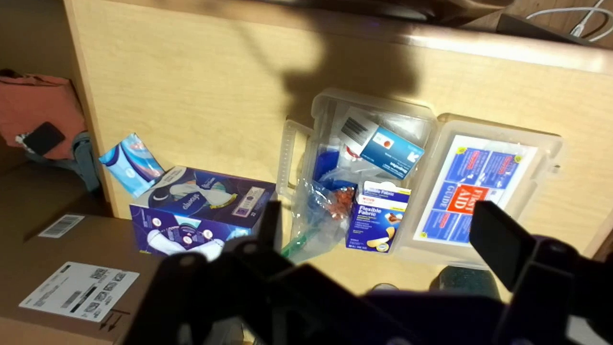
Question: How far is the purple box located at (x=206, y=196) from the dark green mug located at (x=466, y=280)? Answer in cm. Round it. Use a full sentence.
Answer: The distance from the purple box located at (x=206, y=196) to the dark green mug located at (x=466, y=280) is 47 centimetres.

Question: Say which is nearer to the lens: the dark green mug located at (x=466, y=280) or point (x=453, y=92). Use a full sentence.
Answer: Between point (x=453, y=92) and the dark green mug located at (x=466, y=280), the nearer to the camera turns out to be point (x=453, y=92).

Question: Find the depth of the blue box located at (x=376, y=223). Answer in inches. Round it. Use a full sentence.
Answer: From the viewpoint of this photo, the blue box located at (x=376, y=223) is 22 inches away.

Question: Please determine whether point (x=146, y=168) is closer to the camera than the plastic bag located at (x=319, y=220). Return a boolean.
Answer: False

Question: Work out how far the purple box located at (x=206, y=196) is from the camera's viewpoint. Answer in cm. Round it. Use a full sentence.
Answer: The purple box located at (x=206, y=196) sits 57 centimetres from the camera.

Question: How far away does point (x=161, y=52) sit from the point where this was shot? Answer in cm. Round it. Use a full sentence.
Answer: The distance between the lens and point (x=161, y=52) is 55 centimetres.

